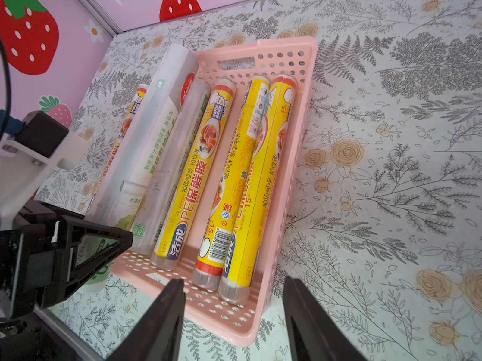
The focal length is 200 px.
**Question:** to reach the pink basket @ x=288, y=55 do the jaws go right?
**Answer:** yes

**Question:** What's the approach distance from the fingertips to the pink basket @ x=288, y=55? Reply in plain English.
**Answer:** Ignoring sideways offset, the pink basket @ x=288, y=55 is ahead of the fingertips along the tool axis by 10.3 in.

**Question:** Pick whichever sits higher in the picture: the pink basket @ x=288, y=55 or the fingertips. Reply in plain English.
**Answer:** The pink basket @ x=288, y=55 is higher in the picture.

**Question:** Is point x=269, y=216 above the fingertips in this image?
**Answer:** Yes.

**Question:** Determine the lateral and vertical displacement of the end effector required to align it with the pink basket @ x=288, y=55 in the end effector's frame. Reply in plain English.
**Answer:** To center the pink basket @ x=288, y=55 on the tool axis, the gripper moves 3.0 in right and 4.1 in up.

